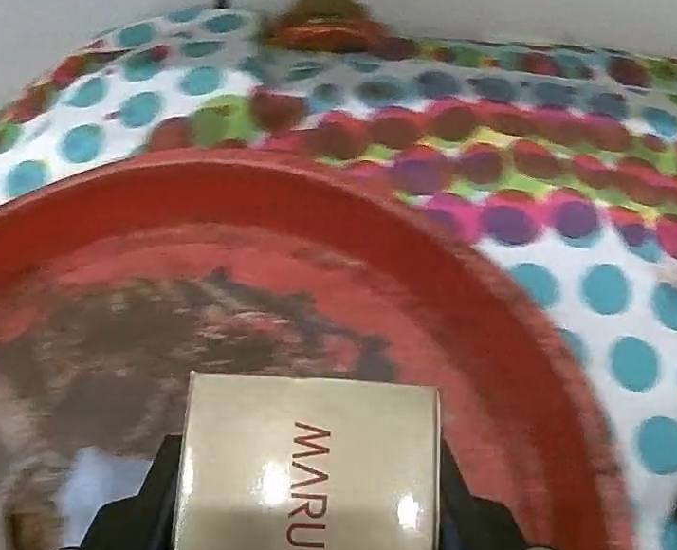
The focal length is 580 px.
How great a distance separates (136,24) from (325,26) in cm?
11.9

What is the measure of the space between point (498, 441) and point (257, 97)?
206 millimetres

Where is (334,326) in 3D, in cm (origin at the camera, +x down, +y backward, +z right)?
(2.1, -23.5, -0.2)

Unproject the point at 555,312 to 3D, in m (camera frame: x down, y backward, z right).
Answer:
(0.015, -0.234, 0.091)

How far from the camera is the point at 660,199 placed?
0.870ft

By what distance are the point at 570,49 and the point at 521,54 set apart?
1.41 inches

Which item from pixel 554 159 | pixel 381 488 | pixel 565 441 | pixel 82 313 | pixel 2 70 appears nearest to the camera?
pixel 381 488

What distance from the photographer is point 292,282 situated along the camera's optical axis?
24.7 centimetres

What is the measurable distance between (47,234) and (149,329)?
71 millimetres

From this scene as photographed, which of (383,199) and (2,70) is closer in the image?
(383,199)

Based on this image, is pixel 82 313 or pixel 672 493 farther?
pixel 82 313

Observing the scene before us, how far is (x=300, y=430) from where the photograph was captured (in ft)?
0.298

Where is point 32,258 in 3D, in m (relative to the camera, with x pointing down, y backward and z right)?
(-0.009, -0.252, -0.146)

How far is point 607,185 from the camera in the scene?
0.271m

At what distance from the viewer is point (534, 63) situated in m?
0.327

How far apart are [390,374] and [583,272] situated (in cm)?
9.9

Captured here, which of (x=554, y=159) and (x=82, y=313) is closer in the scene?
(x=82, y=313)

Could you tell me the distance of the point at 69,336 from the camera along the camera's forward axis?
23.8 centimetres

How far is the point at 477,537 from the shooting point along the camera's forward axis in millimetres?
79

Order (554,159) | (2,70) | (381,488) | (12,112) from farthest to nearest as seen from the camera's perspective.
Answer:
1. (2,70)
2. (12,112)
3. (554,159)
4. (381,488)

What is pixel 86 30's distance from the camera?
0.361m

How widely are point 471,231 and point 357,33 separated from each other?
15.4cm

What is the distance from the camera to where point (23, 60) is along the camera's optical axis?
38.1 centimetres
